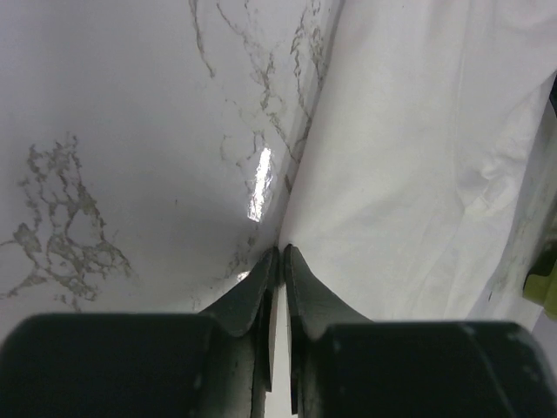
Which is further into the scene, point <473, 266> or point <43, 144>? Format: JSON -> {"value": "point <473, 266>"}
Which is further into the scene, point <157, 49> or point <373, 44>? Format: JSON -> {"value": "point <373, 44>"}
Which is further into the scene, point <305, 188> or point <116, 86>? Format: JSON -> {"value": "point <305, 188>"}
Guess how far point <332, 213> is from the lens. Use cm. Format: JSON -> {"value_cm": 16.1}
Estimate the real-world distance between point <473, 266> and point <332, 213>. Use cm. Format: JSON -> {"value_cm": 17.0}
